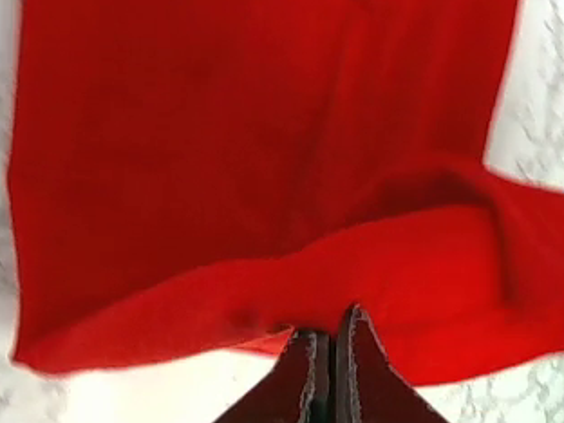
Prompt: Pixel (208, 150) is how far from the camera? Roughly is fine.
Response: 291 millimetres

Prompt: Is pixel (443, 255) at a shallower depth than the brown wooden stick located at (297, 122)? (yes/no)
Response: no brown wooden stick visible

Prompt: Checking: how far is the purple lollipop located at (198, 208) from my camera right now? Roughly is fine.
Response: not in view

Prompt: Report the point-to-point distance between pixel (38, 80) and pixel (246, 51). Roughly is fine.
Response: 78 millimetres

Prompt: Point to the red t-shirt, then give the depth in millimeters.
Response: (277, 75), 293 millimetres

